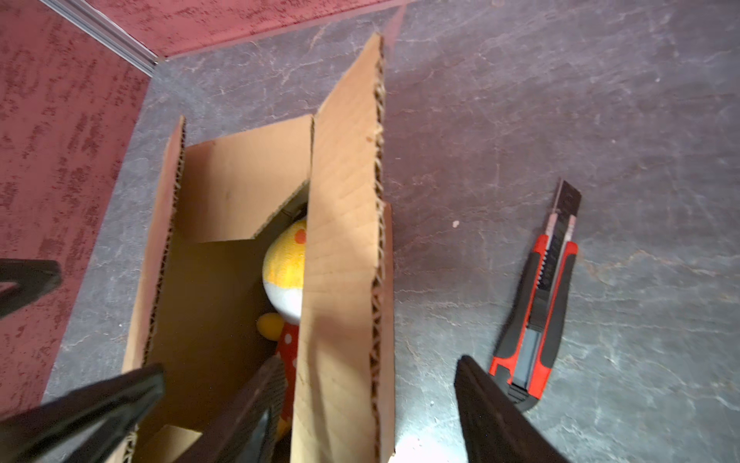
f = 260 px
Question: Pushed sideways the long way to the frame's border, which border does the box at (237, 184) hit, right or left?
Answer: right

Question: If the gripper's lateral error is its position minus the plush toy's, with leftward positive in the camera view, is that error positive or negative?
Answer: negative

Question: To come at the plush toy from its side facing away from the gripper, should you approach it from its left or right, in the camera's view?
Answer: left

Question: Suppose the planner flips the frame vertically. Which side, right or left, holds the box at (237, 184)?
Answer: left

